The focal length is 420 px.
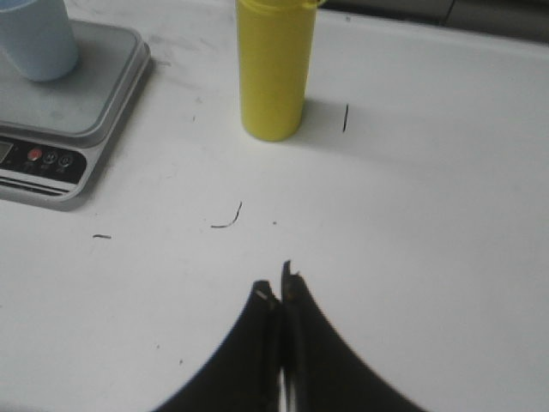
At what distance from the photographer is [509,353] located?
32.6 cm

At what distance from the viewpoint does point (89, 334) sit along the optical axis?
32.1 centimetres

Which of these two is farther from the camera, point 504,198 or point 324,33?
point 324,33

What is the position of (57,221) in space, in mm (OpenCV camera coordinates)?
(-185, 22, 368)

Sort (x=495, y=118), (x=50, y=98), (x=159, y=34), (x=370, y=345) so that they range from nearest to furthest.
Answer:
(x=370, y=345) < (x=50, y=98) < (x=495, y=118) < (x=159, y=34)

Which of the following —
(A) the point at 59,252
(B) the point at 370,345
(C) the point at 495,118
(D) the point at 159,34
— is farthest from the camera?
(D) the point at 159,34

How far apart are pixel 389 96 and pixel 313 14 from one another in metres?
0.179

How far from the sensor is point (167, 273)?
0.349 m

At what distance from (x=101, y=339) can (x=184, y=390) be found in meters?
0.287

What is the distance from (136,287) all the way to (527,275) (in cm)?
32.6

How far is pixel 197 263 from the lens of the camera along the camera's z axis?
0.354 meters

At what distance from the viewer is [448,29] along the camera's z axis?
1.725 ft

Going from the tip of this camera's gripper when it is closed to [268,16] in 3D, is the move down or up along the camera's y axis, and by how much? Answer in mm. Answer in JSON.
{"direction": "up", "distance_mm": 156}

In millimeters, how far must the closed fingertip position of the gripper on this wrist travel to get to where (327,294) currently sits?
237

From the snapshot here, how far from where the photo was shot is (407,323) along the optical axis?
1.099 feet

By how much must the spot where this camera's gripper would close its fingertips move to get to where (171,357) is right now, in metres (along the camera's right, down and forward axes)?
(-0.077, 0.087, 0.198)

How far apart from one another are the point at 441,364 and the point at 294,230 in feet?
0.504

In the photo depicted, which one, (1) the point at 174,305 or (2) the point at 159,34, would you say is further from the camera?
(2) the point at 159,34

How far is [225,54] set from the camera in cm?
48.8

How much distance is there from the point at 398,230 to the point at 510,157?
0.498 ft

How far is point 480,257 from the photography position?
36.8 cm

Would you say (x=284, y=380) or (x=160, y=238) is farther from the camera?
(x=160, y=238)

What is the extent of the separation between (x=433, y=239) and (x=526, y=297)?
84 millimetres

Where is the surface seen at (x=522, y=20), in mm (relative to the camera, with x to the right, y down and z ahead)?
(299, -210, 508)

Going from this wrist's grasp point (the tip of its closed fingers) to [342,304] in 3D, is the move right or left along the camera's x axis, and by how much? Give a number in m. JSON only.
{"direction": "right", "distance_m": 0.054}

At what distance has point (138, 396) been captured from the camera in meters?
0.299

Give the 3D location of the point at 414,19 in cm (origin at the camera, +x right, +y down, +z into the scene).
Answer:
(18.0, -22.3, 53.7)
